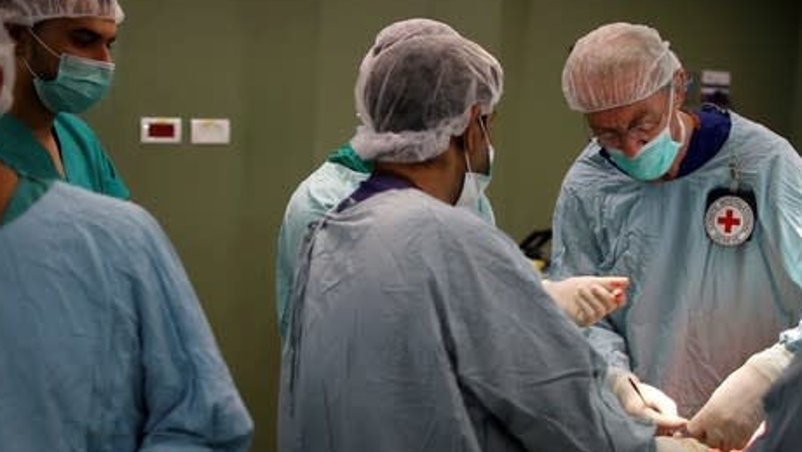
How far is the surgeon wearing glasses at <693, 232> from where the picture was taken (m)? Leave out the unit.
2.24

